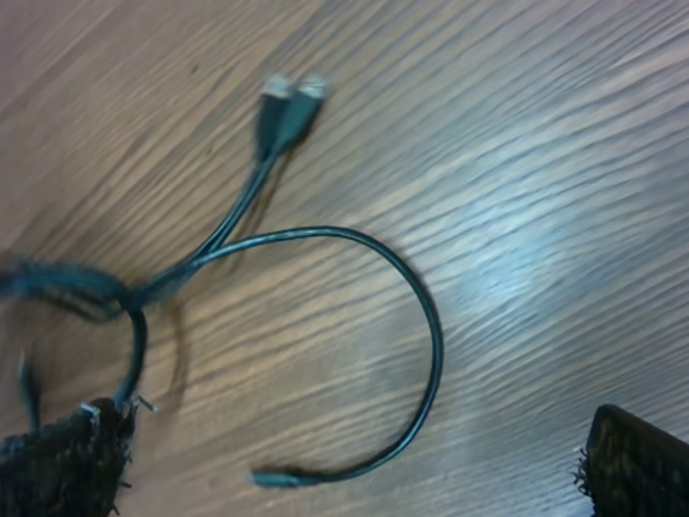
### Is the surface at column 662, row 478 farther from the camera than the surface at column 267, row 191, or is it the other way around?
the surface at column 267, row 191

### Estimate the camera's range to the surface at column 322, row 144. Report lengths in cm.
about 25.3 centimeters

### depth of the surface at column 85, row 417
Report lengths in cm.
about 8.5 centimeters

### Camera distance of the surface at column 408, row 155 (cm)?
about 23.3 centimeters

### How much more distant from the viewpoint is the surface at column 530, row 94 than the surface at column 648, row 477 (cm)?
about 13.9 centimeters

